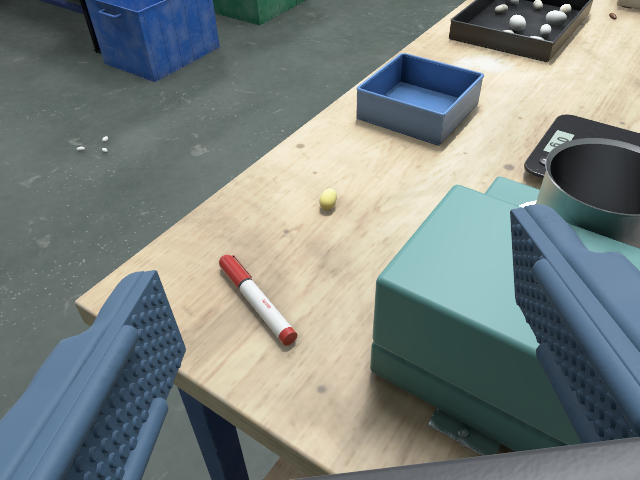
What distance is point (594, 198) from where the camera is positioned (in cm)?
56.7

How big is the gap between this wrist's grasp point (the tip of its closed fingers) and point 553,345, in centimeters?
5.8

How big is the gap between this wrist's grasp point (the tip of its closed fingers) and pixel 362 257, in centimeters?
48.1

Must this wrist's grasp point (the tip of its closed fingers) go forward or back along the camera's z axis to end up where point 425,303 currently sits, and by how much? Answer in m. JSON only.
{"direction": "forward", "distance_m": 0.262}

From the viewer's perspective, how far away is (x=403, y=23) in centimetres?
335.7

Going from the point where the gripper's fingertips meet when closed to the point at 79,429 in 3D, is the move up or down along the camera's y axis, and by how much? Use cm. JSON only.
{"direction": "down", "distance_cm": 2.2}

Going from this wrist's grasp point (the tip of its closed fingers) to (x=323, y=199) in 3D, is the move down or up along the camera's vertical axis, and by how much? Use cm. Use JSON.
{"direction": "up", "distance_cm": 6.2}

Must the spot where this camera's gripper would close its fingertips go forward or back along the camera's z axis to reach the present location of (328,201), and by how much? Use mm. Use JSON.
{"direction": "forward", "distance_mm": 528}

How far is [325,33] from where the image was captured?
10.754 ft

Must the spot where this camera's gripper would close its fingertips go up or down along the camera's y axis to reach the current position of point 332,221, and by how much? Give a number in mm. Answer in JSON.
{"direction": "up", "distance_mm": 35}

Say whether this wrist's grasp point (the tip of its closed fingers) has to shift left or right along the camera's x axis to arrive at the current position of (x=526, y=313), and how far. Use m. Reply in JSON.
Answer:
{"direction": "right", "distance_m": 0.048}

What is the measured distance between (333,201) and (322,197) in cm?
1.4

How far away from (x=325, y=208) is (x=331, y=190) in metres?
0.026

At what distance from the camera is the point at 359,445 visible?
0.468 meters

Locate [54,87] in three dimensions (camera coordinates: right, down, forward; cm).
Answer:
(-137.6, -79.0, 286.6)

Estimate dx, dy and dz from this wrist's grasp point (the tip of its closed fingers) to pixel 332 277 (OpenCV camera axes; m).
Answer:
(0.009, 0.029, 0.458)

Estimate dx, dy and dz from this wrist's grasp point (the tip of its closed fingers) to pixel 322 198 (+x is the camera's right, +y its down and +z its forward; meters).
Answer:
(-0.001, -0.064, 0.531)

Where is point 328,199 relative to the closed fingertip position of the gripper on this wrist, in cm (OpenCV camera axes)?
(0.6, -6.2, 52.9)

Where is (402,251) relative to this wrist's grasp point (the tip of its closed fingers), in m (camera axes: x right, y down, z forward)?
(0.063, -0.003, 0.300)

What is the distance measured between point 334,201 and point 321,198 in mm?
17
